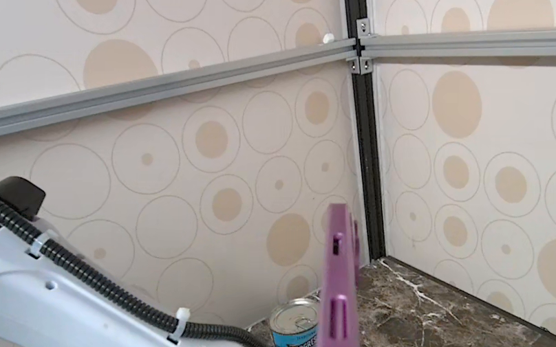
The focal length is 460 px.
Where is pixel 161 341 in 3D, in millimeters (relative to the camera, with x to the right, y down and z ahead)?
(-75, 103, 297)

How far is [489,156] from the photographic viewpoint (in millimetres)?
749

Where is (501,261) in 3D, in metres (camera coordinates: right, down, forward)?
(0.400, 0.146, 0.769)

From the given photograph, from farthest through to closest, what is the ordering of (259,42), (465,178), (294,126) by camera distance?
(294,126), (259,42), (465,178)

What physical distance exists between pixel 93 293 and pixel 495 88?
2.104ft

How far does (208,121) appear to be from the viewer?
824 millimetres

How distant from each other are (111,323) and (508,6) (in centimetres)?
64.5

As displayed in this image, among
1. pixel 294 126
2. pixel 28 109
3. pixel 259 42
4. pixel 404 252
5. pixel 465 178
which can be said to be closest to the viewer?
pixel 28 109

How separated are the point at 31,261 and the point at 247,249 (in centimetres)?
61.1

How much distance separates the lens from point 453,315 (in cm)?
76.7

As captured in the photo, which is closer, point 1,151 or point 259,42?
point 1,151

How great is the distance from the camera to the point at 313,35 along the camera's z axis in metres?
0.91

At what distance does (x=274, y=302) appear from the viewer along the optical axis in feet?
3.12

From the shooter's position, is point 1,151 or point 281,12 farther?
point 281,12

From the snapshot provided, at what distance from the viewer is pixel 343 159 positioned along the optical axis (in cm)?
98.6

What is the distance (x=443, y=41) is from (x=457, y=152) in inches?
6.91

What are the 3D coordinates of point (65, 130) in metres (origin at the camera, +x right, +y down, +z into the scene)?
(-0.295, -0.048, 0.720)

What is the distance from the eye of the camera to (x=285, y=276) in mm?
955

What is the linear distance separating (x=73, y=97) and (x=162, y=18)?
0.570 feet

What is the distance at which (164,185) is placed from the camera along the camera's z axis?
80.1 cm

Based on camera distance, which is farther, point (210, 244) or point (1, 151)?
point (210, 244)

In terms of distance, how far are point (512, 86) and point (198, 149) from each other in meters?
0.51

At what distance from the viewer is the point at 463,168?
0.80m
